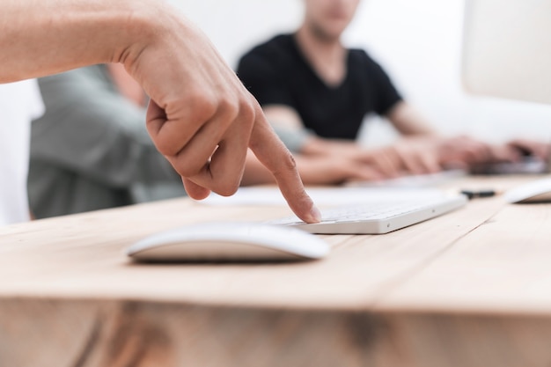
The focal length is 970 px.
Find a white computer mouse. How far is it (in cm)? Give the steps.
Location: (229, 243)
Endpoints: (127, 250), (326, 243)
Size in pixels = √((326 − 127)² + (250 − 243)²) = 199 px
Actual size ≈ 11.9 cm
Depth = focal length × actual size / size in pixels = 970 × 11.9 / 199 = 58.0 cm
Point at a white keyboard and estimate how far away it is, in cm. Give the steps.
Location: (377, 216)
Endpoints: (269, 223), (465, 203)
Size in pixels = √((465 − 269)² + (223 − 203)²) = 197 px
Actual size ≈ 15.1 cm
Depth = focal length × actual size / size in pixels = 970 × 15.1 / 197 = 74.4 cm
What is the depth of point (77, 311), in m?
0.521
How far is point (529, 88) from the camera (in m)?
0.982
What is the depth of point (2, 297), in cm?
53.2
